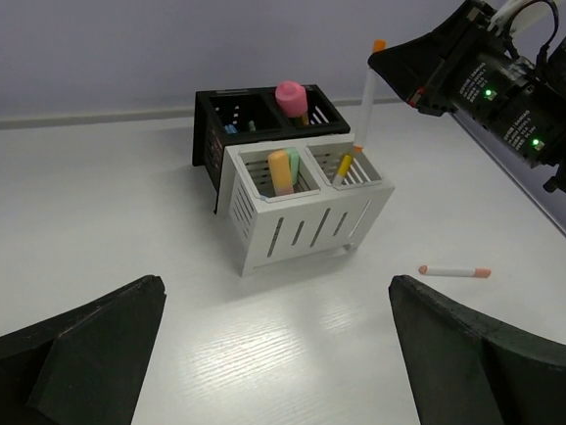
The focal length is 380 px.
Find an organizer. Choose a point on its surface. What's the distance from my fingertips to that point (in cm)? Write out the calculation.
Where the fingertips would meet: at (275, 282), depth ≈ 14.9 cm
Organizer: at (321, 217), depth ≈ 46.2 cm
Forward = object depth - fingertip depth = 46.2 - 14.9 = 31.3 cm
Right of the fingertips ≈ 4.3 cm
Down from the fingertips ≈ -4.3 cm
Straight-line distance = sqrt(forward^2 + right^2 + down^2) = sqrt(31.3^2 + 4.3^2 + (-4.3)^2) = 31.9 cm
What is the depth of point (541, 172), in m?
0.778
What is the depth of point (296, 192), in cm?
49.2
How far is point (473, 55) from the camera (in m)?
0.327
